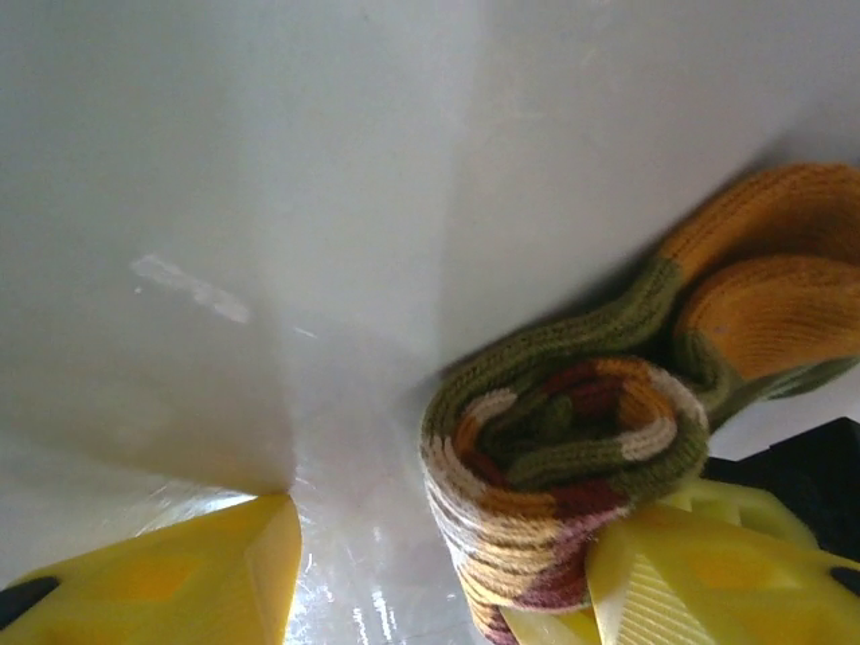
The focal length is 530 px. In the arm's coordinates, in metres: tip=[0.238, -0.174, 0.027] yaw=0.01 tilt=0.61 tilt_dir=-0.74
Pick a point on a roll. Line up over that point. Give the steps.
Roll: at (565, 458)
Going straight down, the gripper lands at: (439, 518)
Offset right in the picture ≈ 0.014 m
Offset up in the picture ≈ 0.027 m
Picture right, in the arm's axes = (cos(yaw), sin(yaw)) = (cos(0.01), sin(0.01)) = (1.000, 0.010)
Picture up, in the arm's axes = (-sin(yaw), cos(yaw)) = (-0.010, 1.000)
Move = offset right × picture right + offset up × picture up = 0.014 × (1.000, 0.010) + 0.027 × (-0.010, 1.000) = (0.014, 0.027) m
Goal = tip + move = (0.238, -0.174) + (0.014, 0.027) = (0.252, -0.147) m
Distance to move = √(0.014² + 0.027²) = 0.030 m
Already lined up (within 0.02 m)? 0.030 ≥ 0.02, so no
